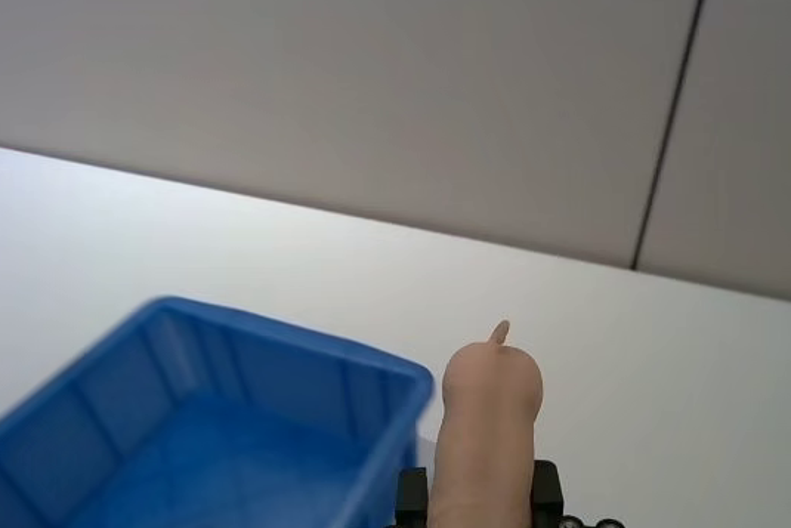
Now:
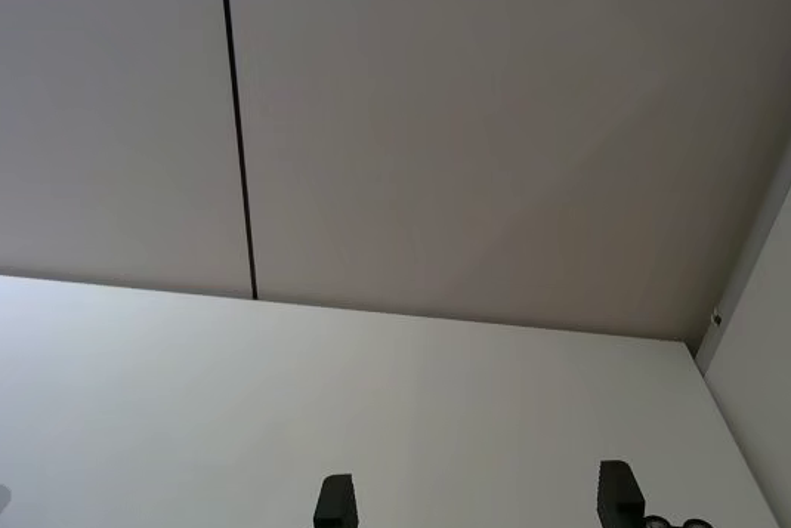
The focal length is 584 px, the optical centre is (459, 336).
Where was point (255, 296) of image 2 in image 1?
[633, 266]
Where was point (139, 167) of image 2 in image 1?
[551, 117]
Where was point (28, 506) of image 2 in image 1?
hidden
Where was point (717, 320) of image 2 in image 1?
out of view
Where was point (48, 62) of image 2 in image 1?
[489, 1]
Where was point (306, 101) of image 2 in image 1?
[784, 39]
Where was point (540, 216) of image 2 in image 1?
out of view
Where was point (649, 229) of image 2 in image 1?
out of view
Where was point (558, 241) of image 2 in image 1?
out of view
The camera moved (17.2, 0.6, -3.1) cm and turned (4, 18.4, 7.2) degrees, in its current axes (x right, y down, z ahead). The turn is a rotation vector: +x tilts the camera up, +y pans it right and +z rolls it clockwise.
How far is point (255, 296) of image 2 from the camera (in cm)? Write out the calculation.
Same point in image 1: (633, 266)
Lens distortion: small
Without the rotation = (633, 266) rotated by (-4, -18.4, -7.2) degrees = (433, 301)
Parallax in x = 433 − 255 = 178 px
Pixels from centre = 433 − 459 = -26 px
Depth = (focal length × move right − pixels from centre × move ahead) / parallax = (584 × 17.2 − (-26) × (-3.1)) / 178 = (10044.8 − 80.6) / 178 = 9964.2 / 178 = 56.0 cm
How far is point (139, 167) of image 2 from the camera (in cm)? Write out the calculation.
Same point in image 1: (551, 117)
Lens distortion: small
Without the rotation = (551, 117) rotated by (-4, -18.4, -7.2) degrees = (337, 163)
Parallax in x = 337 − 139 = 198 px
Pixels from centre = 337 − 459 = -122 px
Depth = (focal length × move right − pixels from centre × move ahead) / parallax = (584 × 17.2 − (-122) × (-3.1)) / 198 = (10044.8 − 378.2) / 198 = 9666.6 / 198 = 48.8 cm
